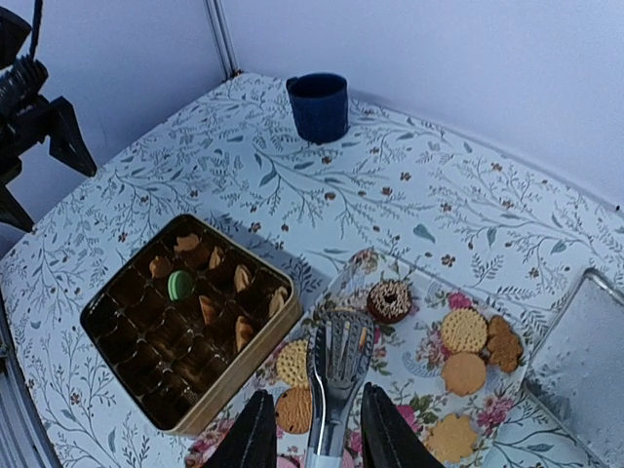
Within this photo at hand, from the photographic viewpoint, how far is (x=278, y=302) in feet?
0.969

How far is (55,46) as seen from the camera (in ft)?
1.379

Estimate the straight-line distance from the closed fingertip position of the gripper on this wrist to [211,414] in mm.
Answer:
209

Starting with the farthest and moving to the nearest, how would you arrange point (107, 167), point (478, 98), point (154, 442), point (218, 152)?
point (107, 167) > point (218, 152) > point (478, 98) > point (154, 442)

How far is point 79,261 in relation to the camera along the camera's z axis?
41.5cm

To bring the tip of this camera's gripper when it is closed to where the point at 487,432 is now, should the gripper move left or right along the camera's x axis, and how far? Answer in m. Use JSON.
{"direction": "right", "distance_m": 0.149}

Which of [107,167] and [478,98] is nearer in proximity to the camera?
[478,98]

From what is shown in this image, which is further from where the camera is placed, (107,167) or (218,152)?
(107,167)

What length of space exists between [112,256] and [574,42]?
0.690 meters

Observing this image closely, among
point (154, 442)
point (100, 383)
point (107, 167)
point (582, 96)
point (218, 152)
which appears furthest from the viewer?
point (107, 167)

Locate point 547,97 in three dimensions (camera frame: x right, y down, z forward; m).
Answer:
(0.332, -0.191, 0.363)

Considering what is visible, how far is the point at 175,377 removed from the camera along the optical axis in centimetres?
26.1

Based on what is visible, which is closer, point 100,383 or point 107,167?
point 100,383

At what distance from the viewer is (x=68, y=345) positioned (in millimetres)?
328

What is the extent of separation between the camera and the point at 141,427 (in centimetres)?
26.5

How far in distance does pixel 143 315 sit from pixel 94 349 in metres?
0.110

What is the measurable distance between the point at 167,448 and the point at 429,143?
52.2 cm

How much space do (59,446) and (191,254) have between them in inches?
11.24

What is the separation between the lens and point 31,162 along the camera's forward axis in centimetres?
48.0

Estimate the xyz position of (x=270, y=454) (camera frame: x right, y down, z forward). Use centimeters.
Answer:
(-1.3, 6.6, 8.3)

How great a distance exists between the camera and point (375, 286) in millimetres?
319

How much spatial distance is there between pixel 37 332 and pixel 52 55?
489 mm

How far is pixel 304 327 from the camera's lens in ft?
1.023

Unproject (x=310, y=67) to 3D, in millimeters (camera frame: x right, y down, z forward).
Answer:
(-5, -332, 619)

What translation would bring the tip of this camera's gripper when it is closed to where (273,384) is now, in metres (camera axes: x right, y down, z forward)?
(-0.038, 0.090, 0.193)

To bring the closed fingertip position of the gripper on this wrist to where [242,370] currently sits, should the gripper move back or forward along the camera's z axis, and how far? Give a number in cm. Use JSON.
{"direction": "forward", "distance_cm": 17.3}

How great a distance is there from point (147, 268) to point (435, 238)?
332 mm
